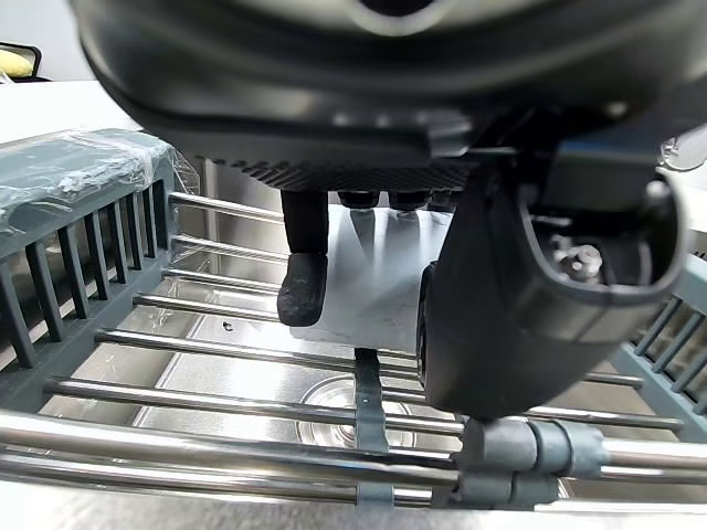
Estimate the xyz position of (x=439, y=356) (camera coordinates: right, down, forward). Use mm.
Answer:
(17, 18, 81)

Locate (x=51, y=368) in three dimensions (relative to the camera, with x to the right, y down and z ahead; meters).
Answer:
(-0.135, 0.037, 0.141)

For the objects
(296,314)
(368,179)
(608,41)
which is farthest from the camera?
(296,314)

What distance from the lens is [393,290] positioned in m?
0.129

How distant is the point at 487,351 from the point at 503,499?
47 mm

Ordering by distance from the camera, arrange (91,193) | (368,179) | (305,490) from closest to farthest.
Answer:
1. (368,179)
2. (305,490)
3. (91,193)

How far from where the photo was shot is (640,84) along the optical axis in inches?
1.67

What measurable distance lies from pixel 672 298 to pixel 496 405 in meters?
0.218

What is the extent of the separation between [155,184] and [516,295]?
228 mm

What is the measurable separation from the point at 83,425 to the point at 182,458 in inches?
1.04

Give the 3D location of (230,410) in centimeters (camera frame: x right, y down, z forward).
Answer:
(-5.4, 5.0, 13.0)

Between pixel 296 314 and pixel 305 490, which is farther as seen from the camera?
pixel 296 314

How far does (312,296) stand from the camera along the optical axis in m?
0.120

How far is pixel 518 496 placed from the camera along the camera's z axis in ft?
0.271

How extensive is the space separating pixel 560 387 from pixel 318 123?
0.210 feet

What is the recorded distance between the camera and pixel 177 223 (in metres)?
0.233

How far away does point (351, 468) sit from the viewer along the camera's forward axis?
0.318ft

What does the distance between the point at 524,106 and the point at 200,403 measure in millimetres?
143

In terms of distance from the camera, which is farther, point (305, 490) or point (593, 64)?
point (305, 490)

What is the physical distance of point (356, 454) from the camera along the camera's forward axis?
0.100 m

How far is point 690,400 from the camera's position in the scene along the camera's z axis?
18.2 cm

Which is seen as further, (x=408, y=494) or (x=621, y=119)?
(x=408, y=494)

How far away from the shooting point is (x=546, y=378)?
0.204ft
